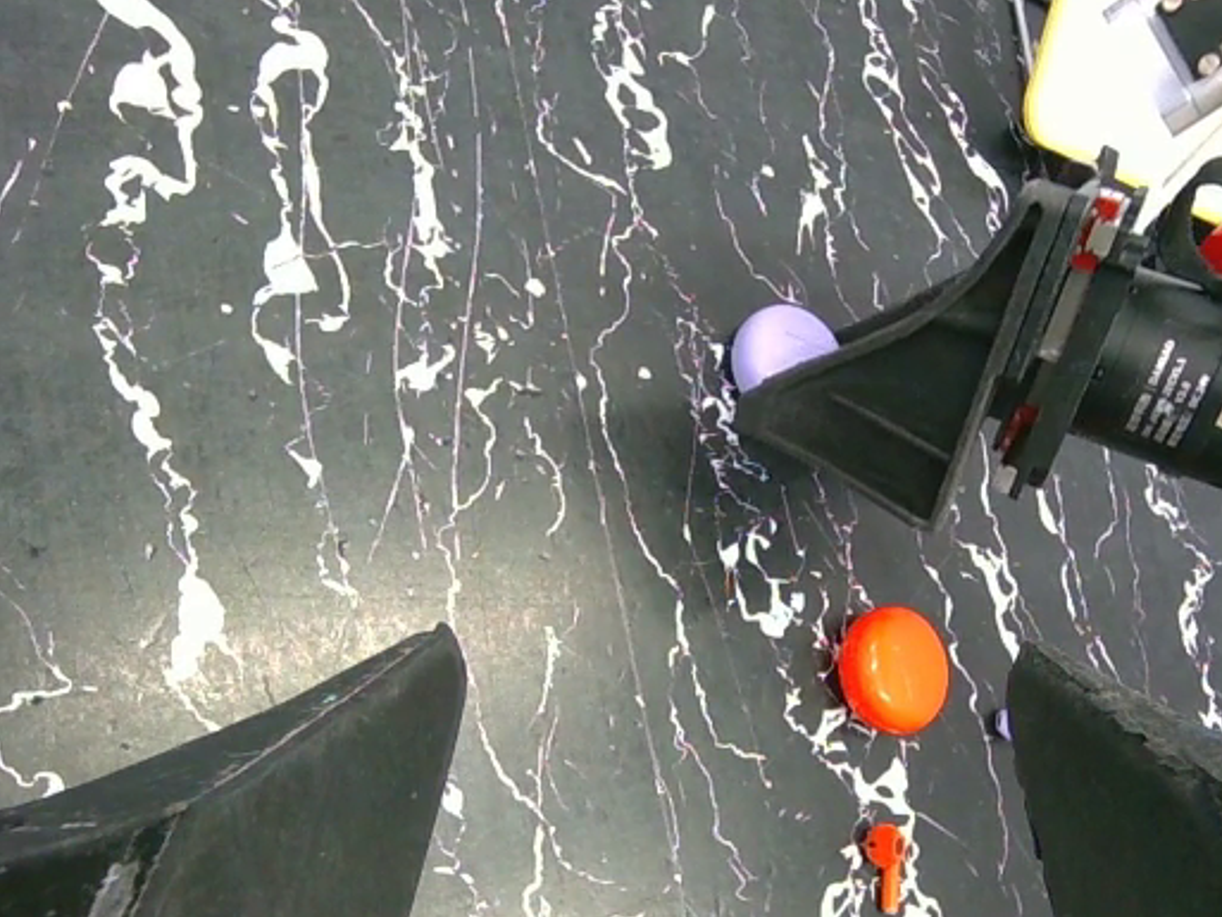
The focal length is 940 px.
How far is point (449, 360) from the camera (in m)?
0.30
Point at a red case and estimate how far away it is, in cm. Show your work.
Pixel: (894, 670)
Endpoints: (893, 606), (893, 734)
Apparent size = 734 - 606 = 128 px
True size ≈ 4.9 cm
Depth = focal length × true size / apparent size = 940 × 4.9 / 128 = 36.0 cm
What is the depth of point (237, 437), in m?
0.26
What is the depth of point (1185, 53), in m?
0.25
